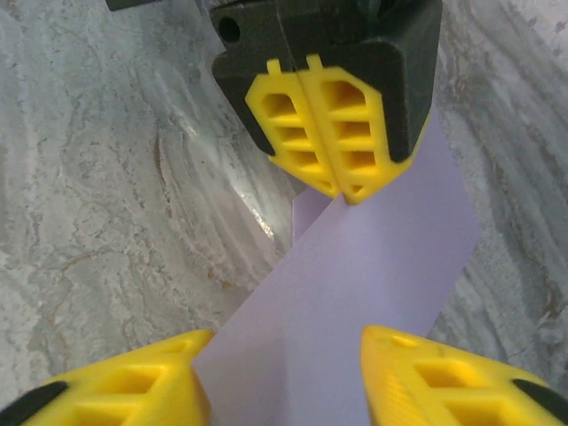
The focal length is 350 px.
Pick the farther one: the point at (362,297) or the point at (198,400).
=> point at (362,297)
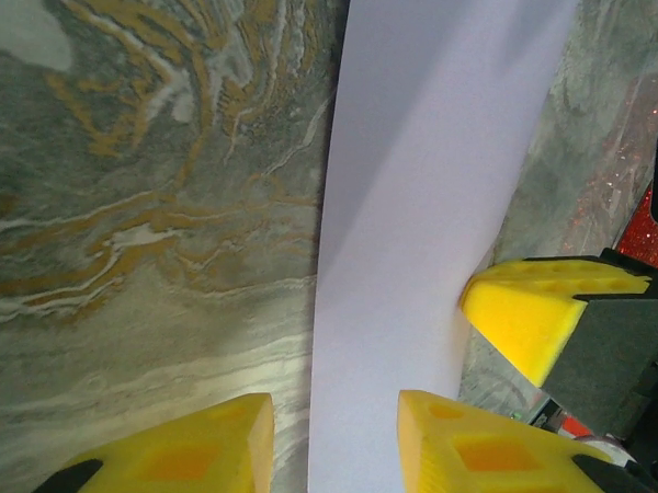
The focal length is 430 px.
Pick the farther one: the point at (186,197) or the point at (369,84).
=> point at (369,84)
